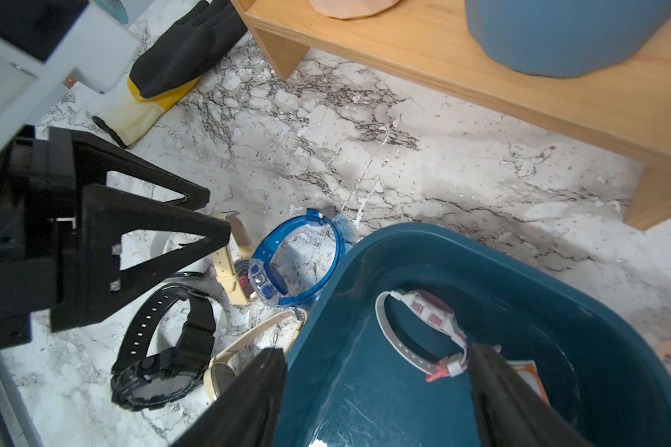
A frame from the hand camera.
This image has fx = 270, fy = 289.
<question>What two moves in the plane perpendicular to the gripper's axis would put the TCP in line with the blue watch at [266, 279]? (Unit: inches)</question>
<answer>left: 3.0; down: 2.0</answer>
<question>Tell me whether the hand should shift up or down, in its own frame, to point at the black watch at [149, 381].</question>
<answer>down</answer>
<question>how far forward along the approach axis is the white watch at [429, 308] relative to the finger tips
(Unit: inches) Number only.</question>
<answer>2.6</answer>
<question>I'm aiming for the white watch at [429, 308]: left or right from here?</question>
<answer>right</answer>
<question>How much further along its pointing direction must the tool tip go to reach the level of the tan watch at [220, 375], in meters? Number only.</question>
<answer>0.064</answer>
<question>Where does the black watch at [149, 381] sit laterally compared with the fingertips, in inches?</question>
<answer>left: 5.8</answer>
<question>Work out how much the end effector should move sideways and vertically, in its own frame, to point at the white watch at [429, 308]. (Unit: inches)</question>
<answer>right: 1.5; down: 1.7</answer>
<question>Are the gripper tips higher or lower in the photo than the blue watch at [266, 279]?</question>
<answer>lower</answer>
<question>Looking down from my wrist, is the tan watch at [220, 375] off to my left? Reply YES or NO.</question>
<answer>YES</answer>
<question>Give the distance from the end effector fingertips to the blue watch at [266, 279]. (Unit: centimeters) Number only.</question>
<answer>13.5</answer>
